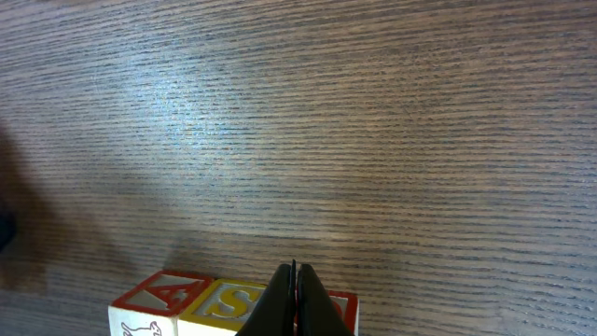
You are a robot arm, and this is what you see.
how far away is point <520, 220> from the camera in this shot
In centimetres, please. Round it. 10 cm
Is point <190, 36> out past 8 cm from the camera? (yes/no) yes
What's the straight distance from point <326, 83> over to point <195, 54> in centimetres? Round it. 5 cm
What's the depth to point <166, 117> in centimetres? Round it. 13 cm
